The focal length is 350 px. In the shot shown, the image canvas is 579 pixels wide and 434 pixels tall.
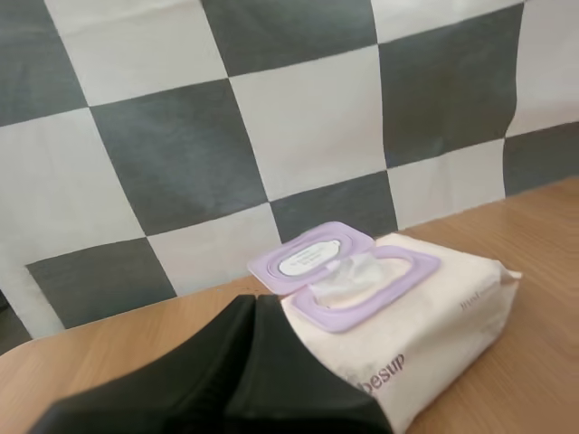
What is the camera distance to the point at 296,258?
0.33m

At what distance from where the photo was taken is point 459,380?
10.04 inches

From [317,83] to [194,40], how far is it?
0.13m

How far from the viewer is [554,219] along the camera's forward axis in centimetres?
40.5

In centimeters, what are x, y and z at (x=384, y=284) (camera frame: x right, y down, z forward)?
(6.4, 4.9, 25.4)

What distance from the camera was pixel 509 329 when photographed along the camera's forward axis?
284 mm

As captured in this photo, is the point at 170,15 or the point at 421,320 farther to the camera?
the point at 170,15

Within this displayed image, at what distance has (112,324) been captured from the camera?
0.44 m

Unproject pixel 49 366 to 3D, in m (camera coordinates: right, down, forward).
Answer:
(-0.278, 0.170, 0.392)

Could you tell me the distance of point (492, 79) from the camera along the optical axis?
38.7 cm

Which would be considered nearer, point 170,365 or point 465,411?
point 170,365

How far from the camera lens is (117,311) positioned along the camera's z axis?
1.524 ft

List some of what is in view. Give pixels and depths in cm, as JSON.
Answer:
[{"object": "pack", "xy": [426, 316], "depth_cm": 23.0}]

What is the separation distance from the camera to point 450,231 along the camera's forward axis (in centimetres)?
43.5

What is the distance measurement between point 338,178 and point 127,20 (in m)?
0.28

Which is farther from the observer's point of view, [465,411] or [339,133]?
[339,133]

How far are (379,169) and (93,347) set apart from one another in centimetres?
39.9

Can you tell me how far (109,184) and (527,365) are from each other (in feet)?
1.42
